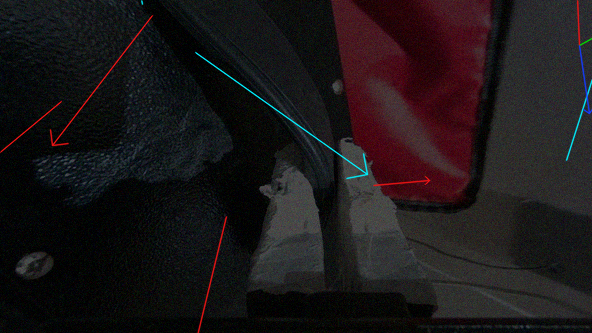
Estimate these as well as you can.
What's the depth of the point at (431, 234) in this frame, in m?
0.482

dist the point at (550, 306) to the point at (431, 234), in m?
0.187

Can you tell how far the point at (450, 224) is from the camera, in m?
0.427

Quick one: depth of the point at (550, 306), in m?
0.430

